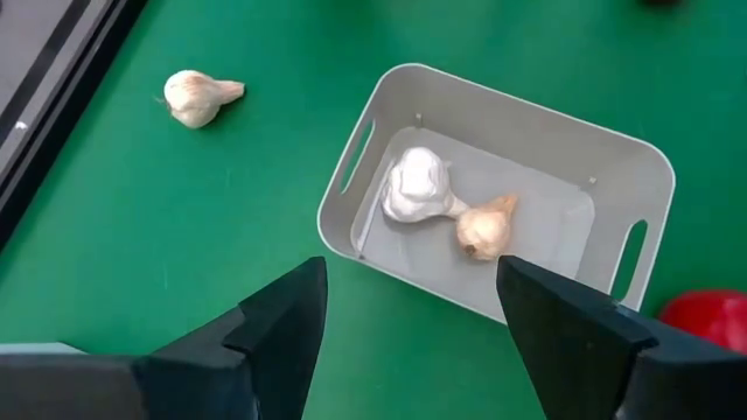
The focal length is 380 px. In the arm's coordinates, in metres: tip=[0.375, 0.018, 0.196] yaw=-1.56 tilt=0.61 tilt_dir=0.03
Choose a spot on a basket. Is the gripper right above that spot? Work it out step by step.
Basket: at (590, 176)
Going straight down, the gripper lands at: (395, 302)
Error right in the picture: about 0.150 m
Error up in the picture: about 0.092 m
Picture right, in the arm's axes = (cos(yaw), sin(yaw)) = (cos(-1.56), sin(-1.56)) = (0.011, -1.000)
Picture up, in the arm's axes = (-sin(yaw), cos(yaw)) = (1.000, 0.011)
Move = error right * picture right + error up * picture up = 0.150 * (0.011, -1.000) + 0.092 * (1.000, 0.011) = (0.094, -0.149) m
Goal = tip + move = (0.375, 0.018) + (0.094, -0.149) = (0.469, -0.131) m
Distance to move = sqrt(0.094^2 + (-0.149)^2) = 0.176 m
Lined up (within 0.02 m)? 0.176 >= 0.02, so no
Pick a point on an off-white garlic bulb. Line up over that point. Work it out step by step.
Off-white garlic bulb: at (483, 222)
Going straight down, the gripper lands at: (395, 302)
Error right in the picture: about 0.064 m
Error up in the picture: about 0.054 m
Picture right, in the arm's axes = (cos(yaw), sin(yaw)) = (cos(-1.56), sin(-1.56)) = (0.011, -1.000)
Picture up, in the arm's axes = (-sin(yaw), cos(yaw)) = (1.000, 0.011)
Move = error right * picture right + error up * picture up = 0.064 * (0.011, -1.000) + 0.054 * (1.000, 0.011) = (0.055, -0.063) m
Goal = tip + move = (0.375, 0.018) + (0.055, -0.063) = (0.430, -0.045) m
Distance to move = sqrt(0.055^2 + (-0.063)^2) = 0.084 m
Lined up before moving (within 0.02 m)? 0.084 >= 0.02, so no
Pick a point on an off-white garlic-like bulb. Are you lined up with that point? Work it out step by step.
Off-white garlic-like bulb: at (195, 93)
Going straight down, the gripper lands at: (395, 302)
Error right in the picture: about -0.161 m
Error up in the picture: about 0.166 m
Picture right, in the arm's axes = (cos(yaw), sin(yaw)) = (cos(-1.56), sin(-1.56)) = (0.011, -1.000)
Picture up, in the arm's axes = (-sin(yaw), cos(yaw)) = (1.000, 0.011)
Move = error right * picture right + error up * picture up = -0.161 * (0.011, -1.000) + 0.166 * (1.000, 0.011) = (0.164, 0.163) m
Goal = tip + move = (0.375, 0.018) + (0.164, 0.163) = (0.539, 0.181) m
Distance to move = sqrt(0.164^2 + 0.163^2) = 0.231 m
Lined up (within 0.02 m)? 0.231 >= 0.02, so no
